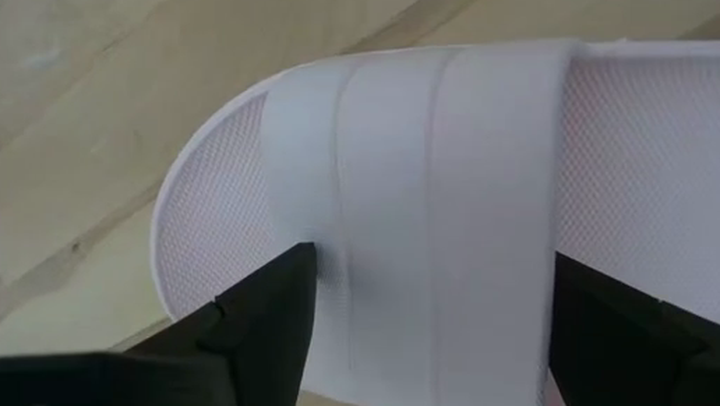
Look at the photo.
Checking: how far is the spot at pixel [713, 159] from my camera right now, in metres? 0.118 m.
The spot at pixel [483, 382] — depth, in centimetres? 10.0 cm.
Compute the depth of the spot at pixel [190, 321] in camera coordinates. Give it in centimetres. 7.0 cm.
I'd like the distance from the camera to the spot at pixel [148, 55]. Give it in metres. 0.164 m.
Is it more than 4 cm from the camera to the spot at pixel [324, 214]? Yes.
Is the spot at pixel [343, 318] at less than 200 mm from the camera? Yes.
